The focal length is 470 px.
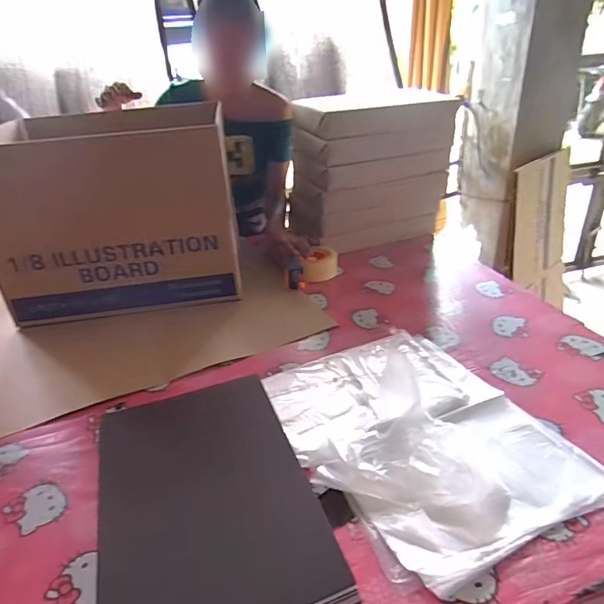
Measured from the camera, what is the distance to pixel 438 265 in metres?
2.641

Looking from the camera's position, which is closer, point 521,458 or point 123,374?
point 521,458

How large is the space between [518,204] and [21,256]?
182.2 centimetres

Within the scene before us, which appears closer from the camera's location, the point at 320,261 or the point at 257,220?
the point at 320,261

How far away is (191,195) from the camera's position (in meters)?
1.020

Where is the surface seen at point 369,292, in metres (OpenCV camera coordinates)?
(0.163, -0.022, 1.121)

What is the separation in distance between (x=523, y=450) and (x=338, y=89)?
191.0 cm

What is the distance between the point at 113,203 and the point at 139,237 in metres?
0.089

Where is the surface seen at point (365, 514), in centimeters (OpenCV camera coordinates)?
(8.4, 27.9, 61.1)

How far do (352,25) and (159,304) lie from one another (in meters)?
1.868

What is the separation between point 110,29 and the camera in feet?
6.014

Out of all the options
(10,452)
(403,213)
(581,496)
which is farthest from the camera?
(403,213)

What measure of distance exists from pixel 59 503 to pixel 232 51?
118.1 cm

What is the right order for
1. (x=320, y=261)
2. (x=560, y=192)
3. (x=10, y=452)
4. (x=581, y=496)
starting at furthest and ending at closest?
(x=560, y=192) > (x=320, y=261) > (x=10, y=452) > (x=581, y=496)

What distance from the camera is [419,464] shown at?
2.082 ft

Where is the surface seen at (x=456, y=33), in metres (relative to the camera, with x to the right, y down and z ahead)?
(0.795, -1.380, 2.393)

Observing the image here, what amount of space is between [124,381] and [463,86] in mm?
2232

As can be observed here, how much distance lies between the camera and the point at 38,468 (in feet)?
2.350

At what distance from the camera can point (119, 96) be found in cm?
124.2

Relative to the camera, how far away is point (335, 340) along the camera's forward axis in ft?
3.120

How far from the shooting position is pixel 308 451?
683 millimetres

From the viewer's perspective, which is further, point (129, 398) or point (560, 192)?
point (560, 192)

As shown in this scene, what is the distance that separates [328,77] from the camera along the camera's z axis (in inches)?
84.07
